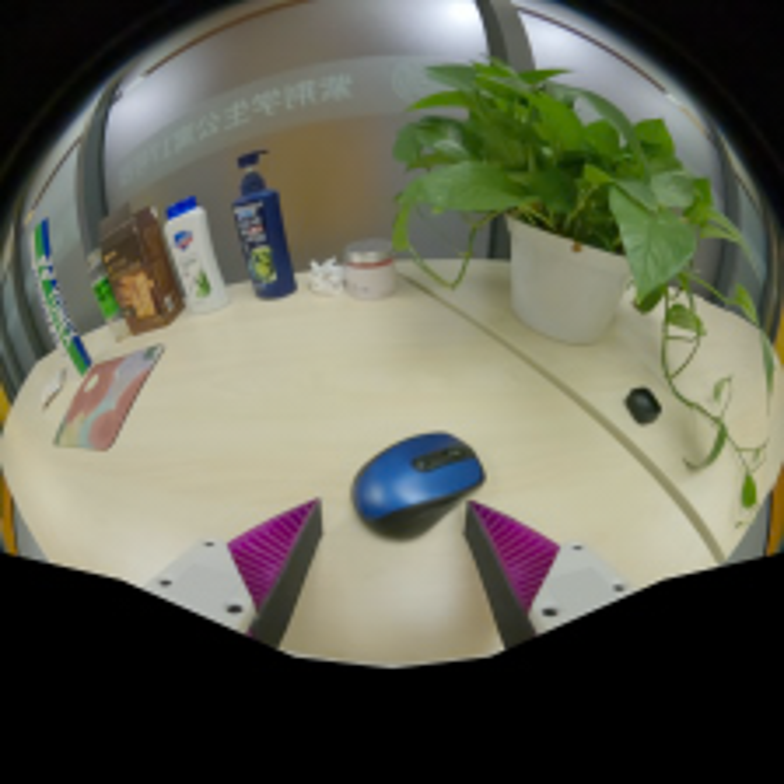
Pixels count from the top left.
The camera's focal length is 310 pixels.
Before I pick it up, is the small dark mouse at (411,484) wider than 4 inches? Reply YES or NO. NO
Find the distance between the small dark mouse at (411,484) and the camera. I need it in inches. about 7.2 inches
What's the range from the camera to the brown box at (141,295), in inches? about 14.7 inches
